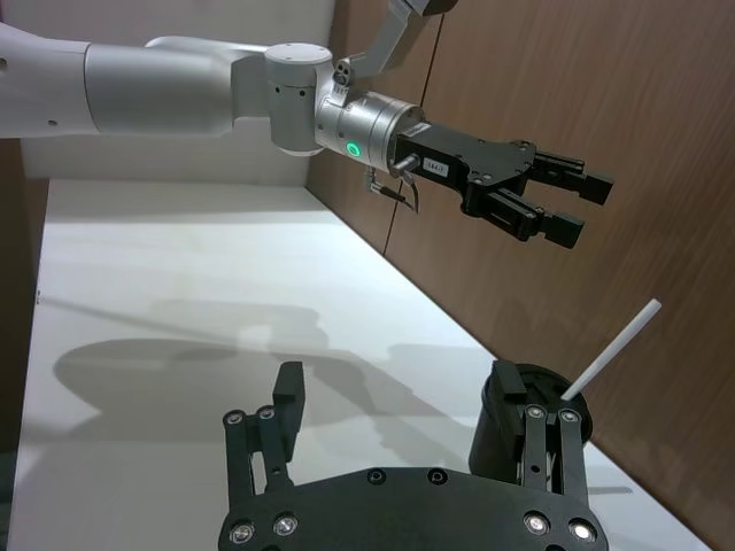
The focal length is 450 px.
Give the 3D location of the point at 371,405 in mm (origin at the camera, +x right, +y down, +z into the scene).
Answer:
(2, 136, 470)

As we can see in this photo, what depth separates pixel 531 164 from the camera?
1.047 feet

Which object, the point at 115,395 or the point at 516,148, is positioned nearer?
the point at 516,148

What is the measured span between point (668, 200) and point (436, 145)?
238 mm

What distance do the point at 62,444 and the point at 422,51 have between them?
2.204 ft

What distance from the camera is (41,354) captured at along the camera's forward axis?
0.448m

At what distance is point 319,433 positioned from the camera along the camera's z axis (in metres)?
0.424

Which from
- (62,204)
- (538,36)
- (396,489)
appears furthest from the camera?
(62,204)

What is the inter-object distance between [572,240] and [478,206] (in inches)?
2.49

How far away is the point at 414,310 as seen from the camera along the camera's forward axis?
66.7 centimetres

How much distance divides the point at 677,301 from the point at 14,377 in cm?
121.5

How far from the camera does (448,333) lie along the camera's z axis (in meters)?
0.630

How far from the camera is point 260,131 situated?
0.964m

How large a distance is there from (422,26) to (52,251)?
583 millimetres

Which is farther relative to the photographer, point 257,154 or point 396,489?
point 257,154

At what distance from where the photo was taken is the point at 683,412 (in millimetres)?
411

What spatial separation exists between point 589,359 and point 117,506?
46.0 cm

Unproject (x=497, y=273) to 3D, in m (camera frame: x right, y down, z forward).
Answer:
(0.169, -0.002, 0.592)

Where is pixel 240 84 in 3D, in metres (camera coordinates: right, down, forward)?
(-0.109, -0.162, 0.381)

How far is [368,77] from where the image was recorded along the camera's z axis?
34.5cm

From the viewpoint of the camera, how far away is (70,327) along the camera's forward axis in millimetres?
489

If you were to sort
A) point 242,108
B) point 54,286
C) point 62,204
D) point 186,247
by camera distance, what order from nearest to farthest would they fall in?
point 242,108 < point 54,286 < point 186,247 < point 62,204

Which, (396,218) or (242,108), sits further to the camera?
(396,218)
